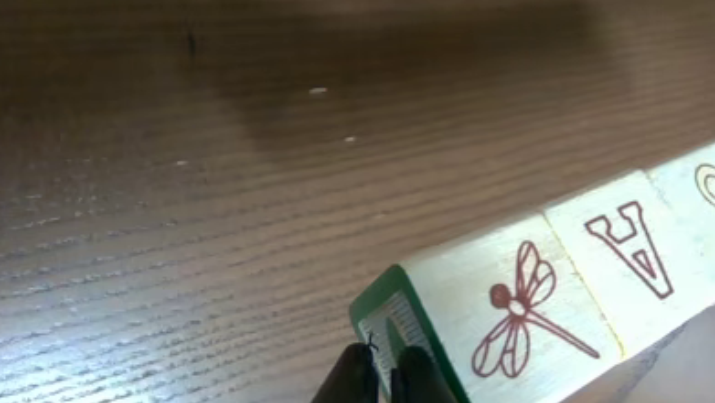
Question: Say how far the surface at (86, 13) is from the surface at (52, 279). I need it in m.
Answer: 0.064 m.

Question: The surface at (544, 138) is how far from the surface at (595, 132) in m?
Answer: 0.030 m.

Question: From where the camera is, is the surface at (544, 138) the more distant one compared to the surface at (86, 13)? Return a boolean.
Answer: True

